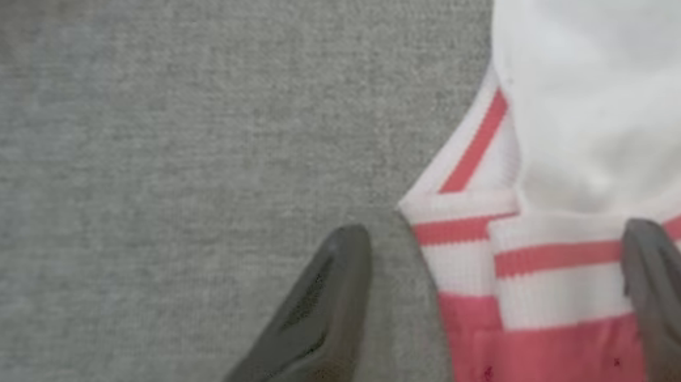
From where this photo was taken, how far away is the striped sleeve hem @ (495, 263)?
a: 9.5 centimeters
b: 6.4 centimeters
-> a
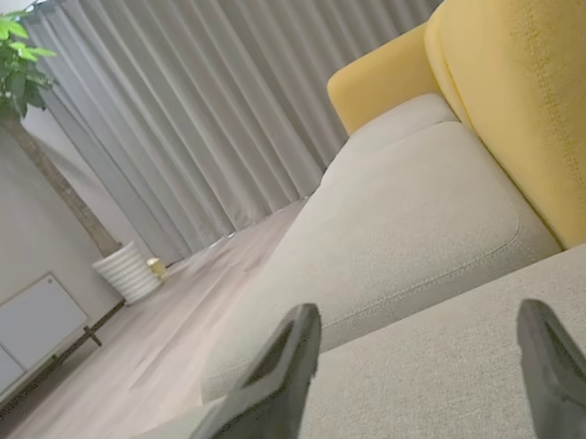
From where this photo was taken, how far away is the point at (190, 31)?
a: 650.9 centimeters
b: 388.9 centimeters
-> b
